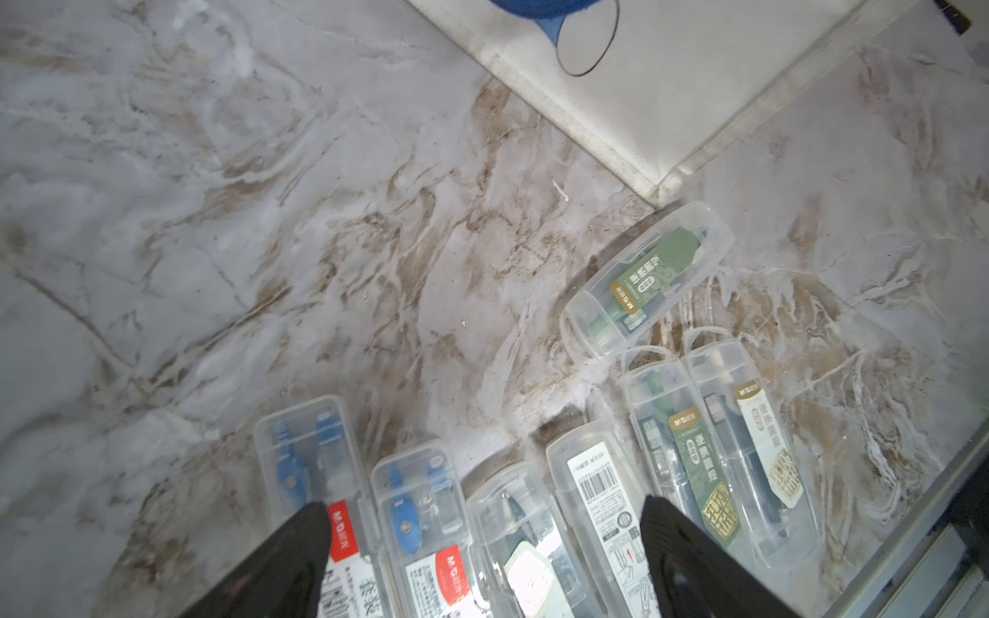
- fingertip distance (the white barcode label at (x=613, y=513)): 127mm
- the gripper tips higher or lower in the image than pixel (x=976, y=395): lower
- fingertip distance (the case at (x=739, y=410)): 194mm
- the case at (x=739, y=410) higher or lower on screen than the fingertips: higher
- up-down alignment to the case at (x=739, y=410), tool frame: down: 54mm
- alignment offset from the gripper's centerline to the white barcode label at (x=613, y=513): right: 68mm, down: 86mm
